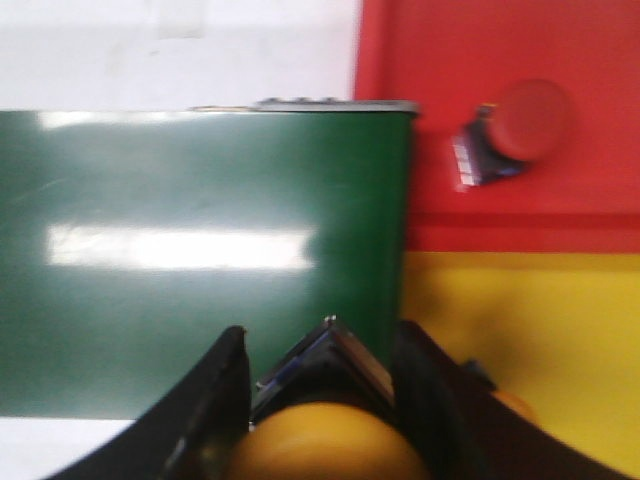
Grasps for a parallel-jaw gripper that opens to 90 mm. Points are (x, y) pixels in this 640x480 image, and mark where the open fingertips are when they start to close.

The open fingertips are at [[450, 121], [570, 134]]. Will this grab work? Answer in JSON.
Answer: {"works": true}

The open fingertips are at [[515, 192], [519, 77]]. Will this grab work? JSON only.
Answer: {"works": true}

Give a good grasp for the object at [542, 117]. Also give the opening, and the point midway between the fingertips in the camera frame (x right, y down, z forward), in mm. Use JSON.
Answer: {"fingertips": [[475, 88], [542, 179]], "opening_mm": 58, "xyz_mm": [99, -49, 255]}

